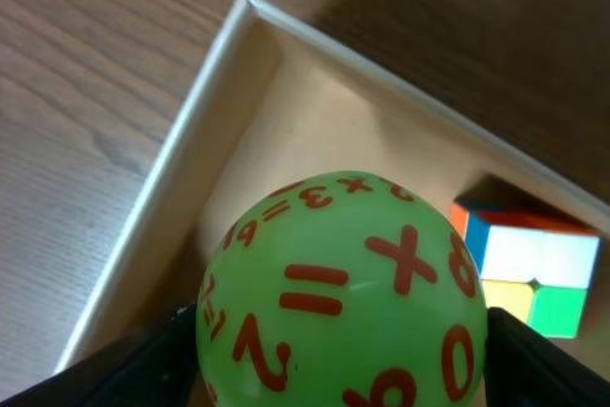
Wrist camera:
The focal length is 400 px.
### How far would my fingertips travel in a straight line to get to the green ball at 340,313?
3 cm

